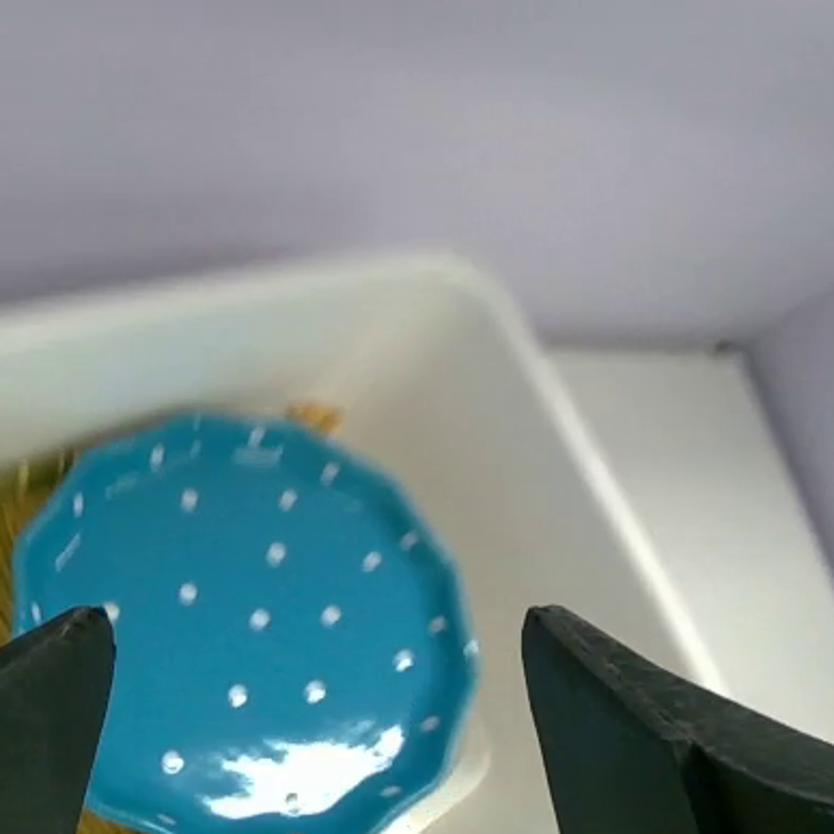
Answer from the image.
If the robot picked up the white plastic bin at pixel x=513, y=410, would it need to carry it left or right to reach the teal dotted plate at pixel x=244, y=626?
Left

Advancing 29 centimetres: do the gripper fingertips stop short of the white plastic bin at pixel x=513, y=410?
No

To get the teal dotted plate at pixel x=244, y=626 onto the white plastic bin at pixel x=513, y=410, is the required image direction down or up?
Up

